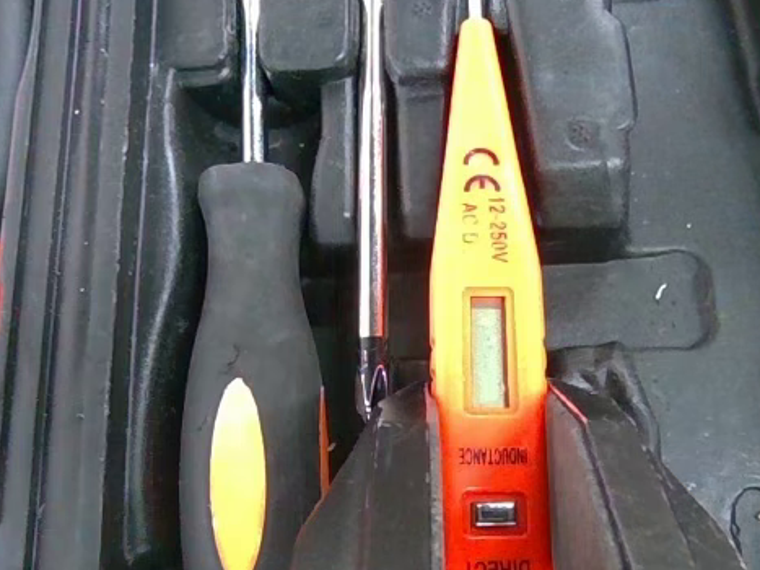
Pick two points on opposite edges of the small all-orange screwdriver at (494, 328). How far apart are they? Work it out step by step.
True size: about 1.6 cm
Opposite edges: (431, 331), (543, 326)
Size in the image = sqrt((543 - 431)^2 + (331 - 326)^2) = 112 px
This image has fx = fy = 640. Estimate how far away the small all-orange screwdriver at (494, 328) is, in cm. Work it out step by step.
Depth = focal length * true size / size in the image = 640 * 1.6 / 112 = 9.1 cm
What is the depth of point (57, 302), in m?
0.100
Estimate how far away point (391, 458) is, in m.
0.076
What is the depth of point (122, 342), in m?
0.100
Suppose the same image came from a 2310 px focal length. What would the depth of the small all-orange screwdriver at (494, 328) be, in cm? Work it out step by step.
Depth = focal length * true size / size in the image = 2310 * 1.6 / 112 = 33.0 cm
